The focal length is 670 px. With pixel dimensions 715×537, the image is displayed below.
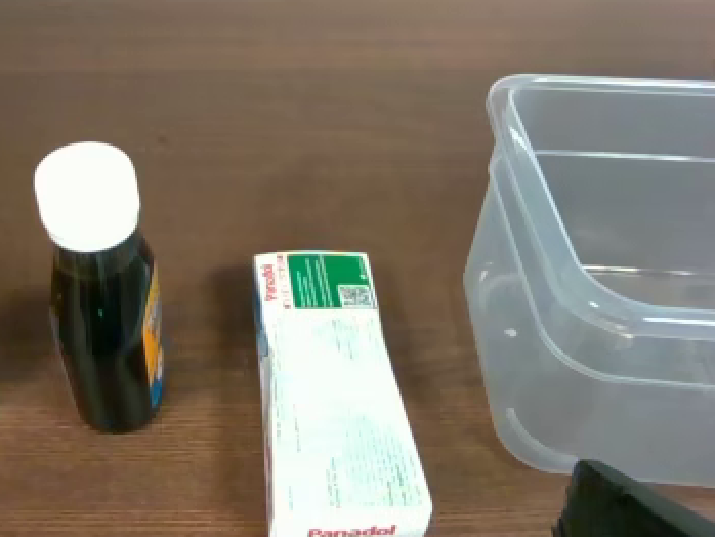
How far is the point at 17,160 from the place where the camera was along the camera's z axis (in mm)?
363

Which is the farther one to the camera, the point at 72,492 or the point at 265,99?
the point at 265,99

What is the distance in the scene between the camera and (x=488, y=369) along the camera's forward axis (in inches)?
11.49

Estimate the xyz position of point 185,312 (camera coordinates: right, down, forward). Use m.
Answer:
(-0.079, 0.020, 0.298)

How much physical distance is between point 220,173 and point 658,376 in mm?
248

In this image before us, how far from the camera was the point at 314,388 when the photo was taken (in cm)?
24.4

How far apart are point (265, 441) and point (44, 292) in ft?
0.449

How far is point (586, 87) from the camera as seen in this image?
0.950 feet

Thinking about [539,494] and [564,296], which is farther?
[539,494]

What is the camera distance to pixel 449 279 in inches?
13.26

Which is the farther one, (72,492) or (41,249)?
(41,249)

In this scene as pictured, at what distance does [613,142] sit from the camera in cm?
30.6

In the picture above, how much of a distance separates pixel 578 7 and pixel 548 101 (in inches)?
14.06

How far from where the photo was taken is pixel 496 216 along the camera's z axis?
28.0 centimetres

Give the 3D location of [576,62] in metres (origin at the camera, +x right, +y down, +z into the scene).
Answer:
(0.158, -0.151, 0.519)

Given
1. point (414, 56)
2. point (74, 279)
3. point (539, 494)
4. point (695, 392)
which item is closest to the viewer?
point (74, 279)

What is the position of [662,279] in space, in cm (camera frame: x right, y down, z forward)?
(14.7, 0.6, 35.3)

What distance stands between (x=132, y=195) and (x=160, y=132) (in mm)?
224

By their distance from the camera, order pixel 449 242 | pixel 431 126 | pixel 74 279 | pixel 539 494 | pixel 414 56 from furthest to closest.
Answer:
pixel 414 56 → pixel 431 126 → pixel 449 242 → pixel 539 494 → pixel 74 279

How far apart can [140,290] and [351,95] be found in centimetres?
28.2

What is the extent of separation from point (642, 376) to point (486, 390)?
0.269ft

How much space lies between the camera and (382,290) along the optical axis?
326 millimetres

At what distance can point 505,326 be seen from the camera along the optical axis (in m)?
0.276
